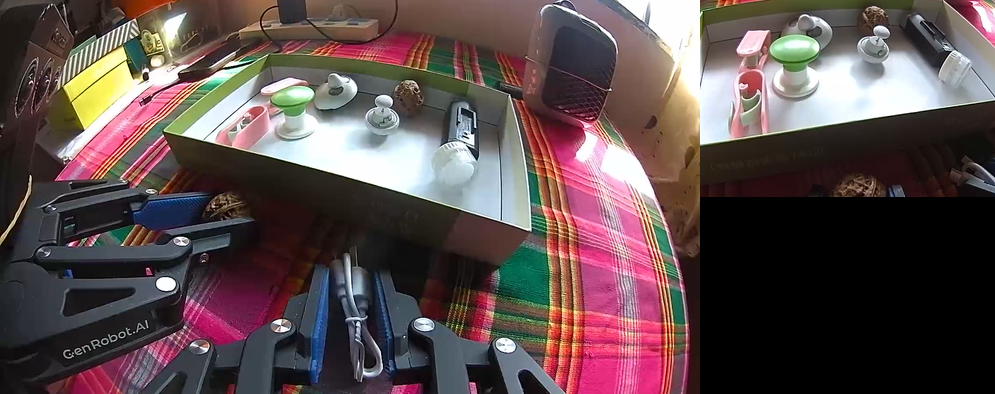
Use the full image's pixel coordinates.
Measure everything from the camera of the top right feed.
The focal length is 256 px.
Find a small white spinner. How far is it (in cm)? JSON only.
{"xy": [874, 45], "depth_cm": 18.8}
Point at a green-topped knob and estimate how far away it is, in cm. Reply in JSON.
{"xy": [795, 62], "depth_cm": 14.6}
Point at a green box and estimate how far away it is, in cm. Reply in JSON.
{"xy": [814, 153], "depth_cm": 12.5}
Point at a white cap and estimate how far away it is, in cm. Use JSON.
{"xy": [955, 68], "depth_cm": 18.2}
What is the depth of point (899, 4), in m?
0.229
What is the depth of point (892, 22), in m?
0.242
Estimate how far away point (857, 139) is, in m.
0.127
